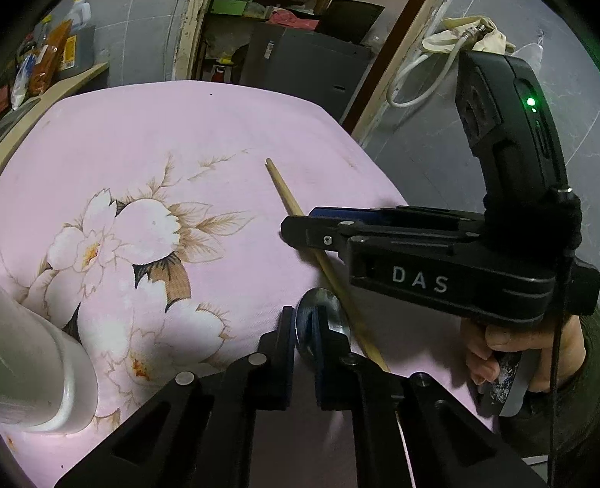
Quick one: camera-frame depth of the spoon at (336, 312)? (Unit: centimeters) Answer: It's roughly 12.1 cm from the lens.
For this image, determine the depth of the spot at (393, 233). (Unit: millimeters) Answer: I'd estimate 97 mm.
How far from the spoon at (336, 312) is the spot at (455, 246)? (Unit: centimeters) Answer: Around 7.1 cm.
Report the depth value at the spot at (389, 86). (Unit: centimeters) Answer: Estimated at 65.4 cm.
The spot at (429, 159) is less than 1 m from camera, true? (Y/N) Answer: Y
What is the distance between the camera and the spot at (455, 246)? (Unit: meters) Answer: I'd say 0.072 m.
